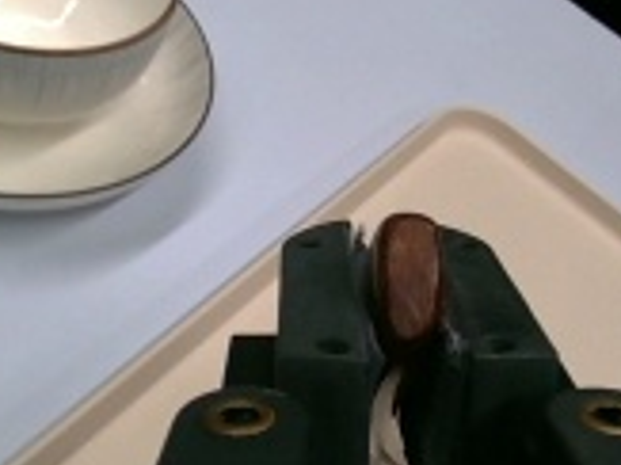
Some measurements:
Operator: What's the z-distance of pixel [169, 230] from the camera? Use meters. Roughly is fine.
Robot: 0.35 m
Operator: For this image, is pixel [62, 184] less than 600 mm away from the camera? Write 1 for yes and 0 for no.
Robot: 1
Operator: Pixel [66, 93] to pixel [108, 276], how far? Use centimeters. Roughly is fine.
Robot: 7 cm
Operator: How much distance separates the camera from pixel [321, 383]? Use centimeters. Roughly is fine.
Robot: 8 cm
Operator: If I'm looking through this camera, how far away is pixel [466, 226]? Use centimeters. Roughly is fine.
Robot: 41 cm
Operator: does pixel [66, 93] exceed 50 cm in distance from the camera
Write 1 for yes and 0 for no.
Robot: 0
